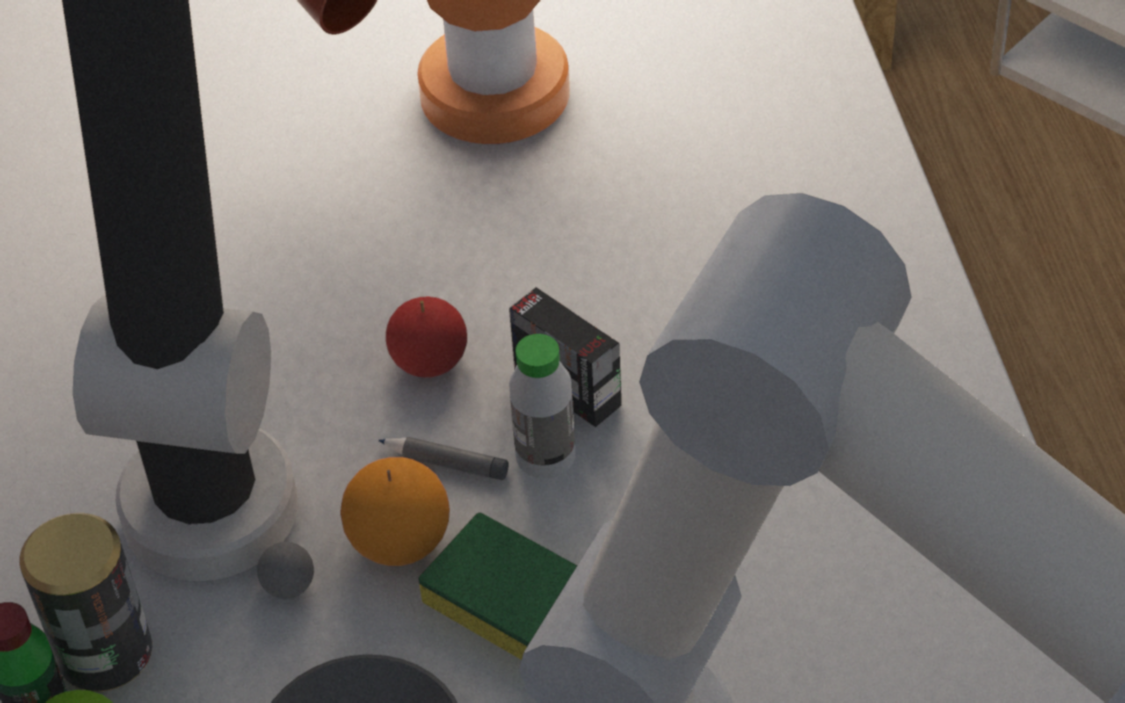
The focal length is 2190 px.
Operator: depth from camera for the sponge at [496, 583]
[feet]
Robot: Roughly 4.9 feet
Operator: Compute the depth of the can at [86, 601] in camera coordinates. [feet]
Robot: Roughly 4.6 feet
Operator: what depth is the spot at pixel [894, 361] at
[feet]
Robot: Roughly 3.4 feet
